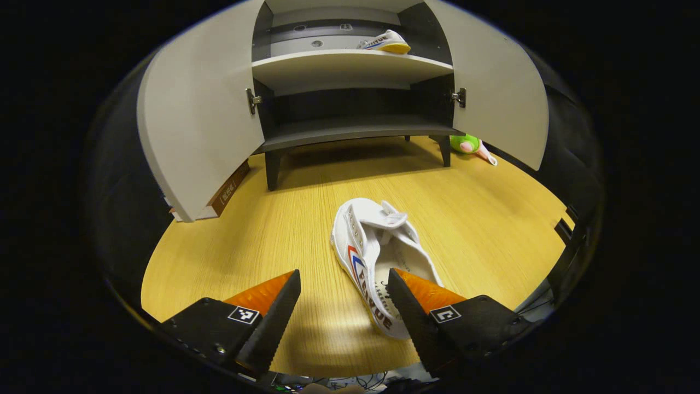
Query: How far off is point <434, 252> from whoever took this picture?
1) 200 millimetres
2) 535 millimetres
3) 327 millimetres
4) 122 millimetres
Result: 1
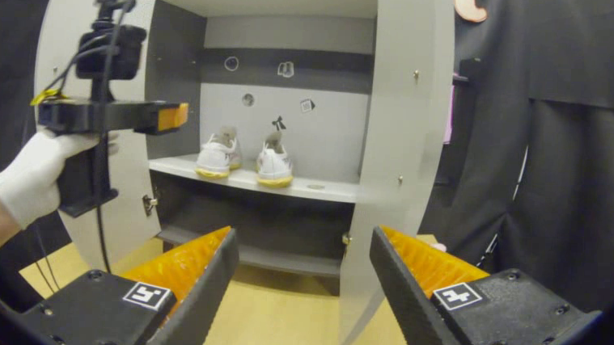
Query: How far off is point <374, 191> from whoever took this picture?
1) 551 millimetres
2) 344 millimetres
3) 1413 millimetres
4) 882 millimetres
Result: 2
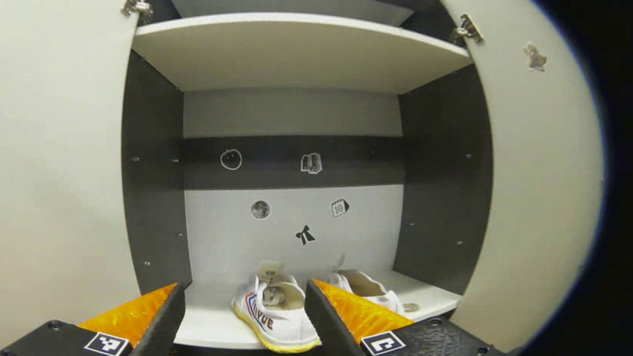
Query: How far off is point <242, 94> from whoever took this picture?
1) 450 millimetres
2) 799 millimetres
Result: 1
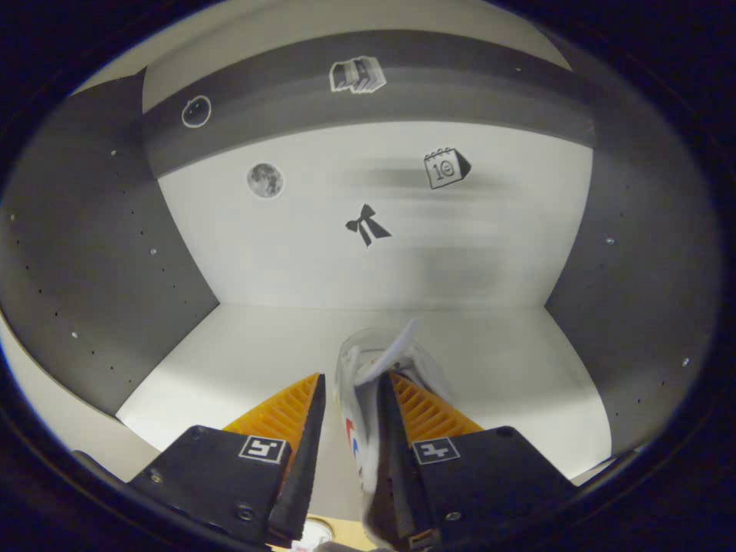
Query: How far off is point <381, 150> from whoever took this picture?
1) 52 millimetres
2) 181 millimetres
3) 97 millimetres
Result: 2
